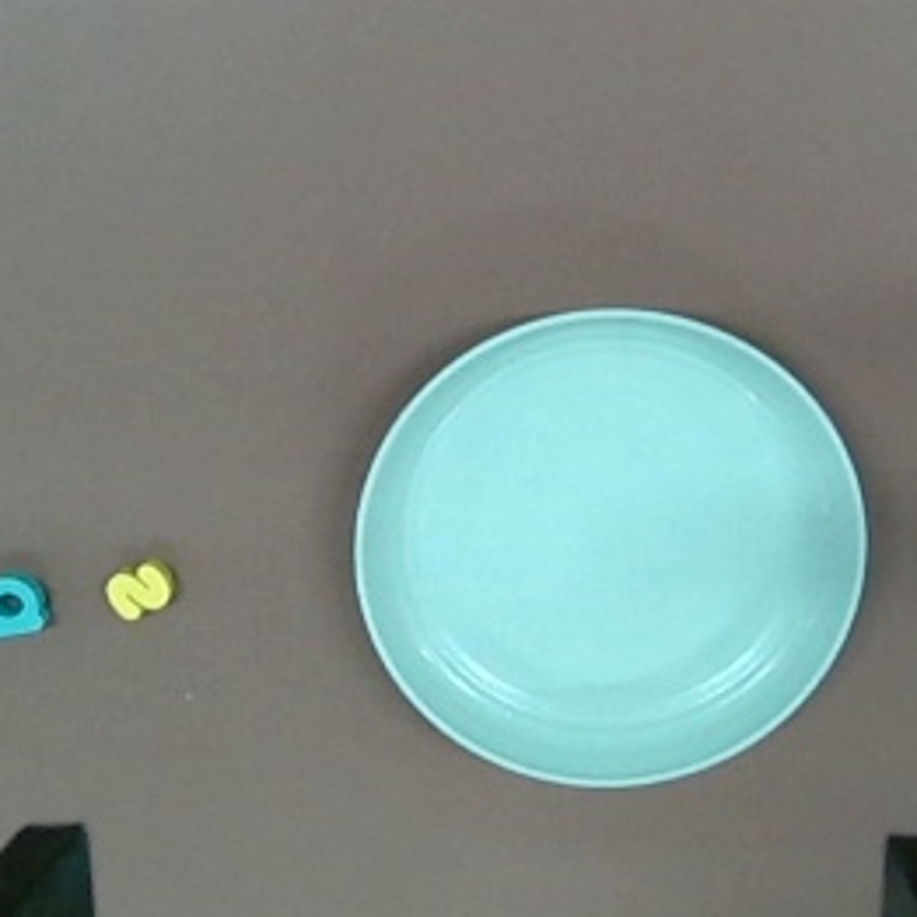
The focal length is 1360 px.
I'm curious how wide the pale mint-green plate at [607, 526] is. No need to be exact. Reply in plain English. To fit around the pale mint-green plate at [607, 526], the fingers should spread 20 centimetres.
